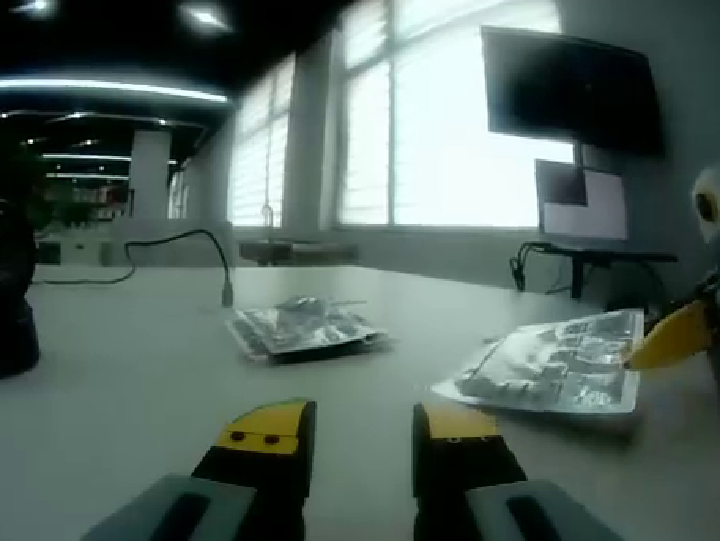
**Question:** Depth estimate for the smaller monitor at (585, 197), please. [m] Roughly is fine. Return JSON.
**Answer:** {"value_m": 0.8}

**Question:** Of the dark wall-mounted screen at (572, 84) and the surface at (441, 40), which is a longer way from the camera? Return JSON.
**Answer:** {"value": "surface at (441, 40)"}

**Question:** Estimate the real-world distance between the surface at (114, 450) and the smaller monitor at (585, 197). [m] Roughly is fine. Return JSON.
**Answer:** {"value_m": 1.1}

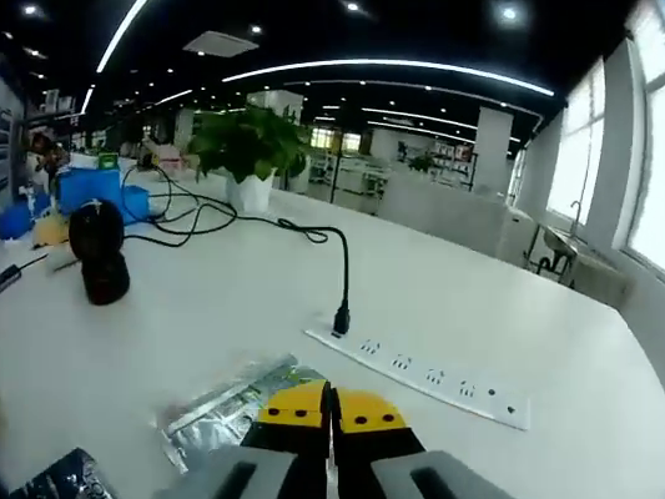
**Question:** Depth estimate for the surface at (377, 35), please. [m] Roughly is fine. Return JSON.
**Answer:** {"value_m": 2.6}

**Question:** Of the surface at (171, 396) and the surface at (477, 371), which is a longer way from the camera? Return JSON.
**Answer:** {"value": "surface at (477, 371)"}

**Question:** Estimate the real-world distance between the surface at (185, 257) and the white power strip at (434, 378). [m] Roughly is fine. Return JSON.
**Answer:** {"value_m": 0.4}

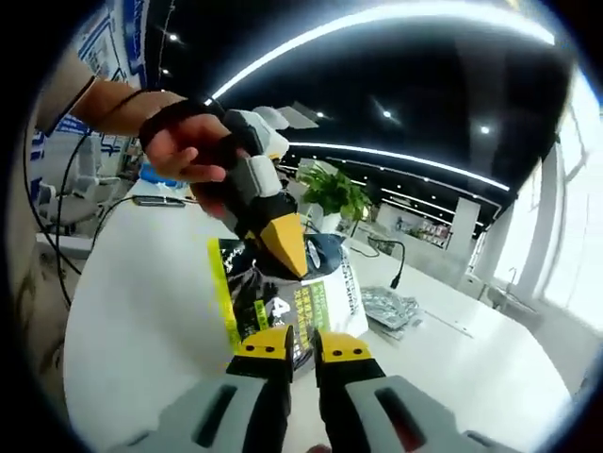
**Question:** Depth estimate for the potted plant at (330, 189), please. [m] Roughly is fine. Return JSON.
**Answer:** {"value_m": 0.9}

**Question:** Of the surface at (336, 99) and the silver foil pouch at (388, 307), which is a longer way from the camera? Return JSON.
**Answer:** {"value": "surface at (336, 99)"}

**Question:** Estimate the real-world distance between the potted plant at (330, 189) and the phone at (160, 200). [m] Roughly is fine. Return JSON.
**Answer:** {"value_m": 0.7}

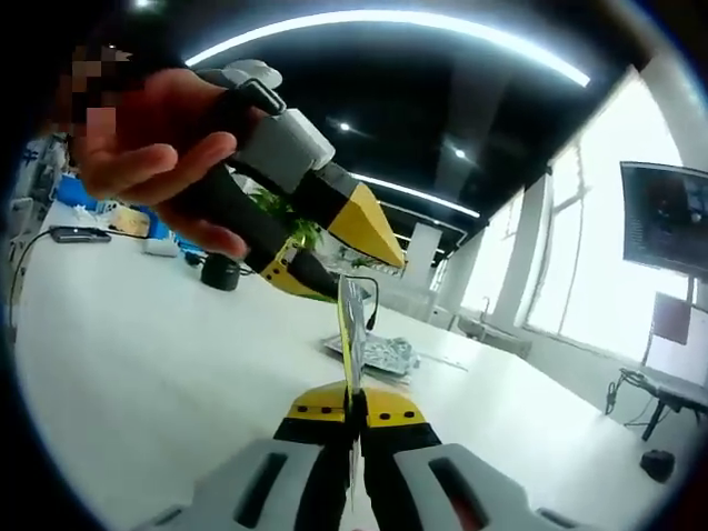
**Question:** Depth estimate for the surface at (411, 240), please. [m] Roughly is fine. Return JSON.
**Answer:** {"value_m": 5.4}

**Question:** Of the surface at (540, 351) and the surface at (381, 260), which is a longer way from the camera? Return JSON.
**Answer:** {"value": "surface at (540, 351)"}

**Question:** Estimate the real-world distance between the surface at (176, 334) and the surface at (302, 222). [m] Roughly is fine. Return JSON.
**Answer:** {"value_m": 0.7}

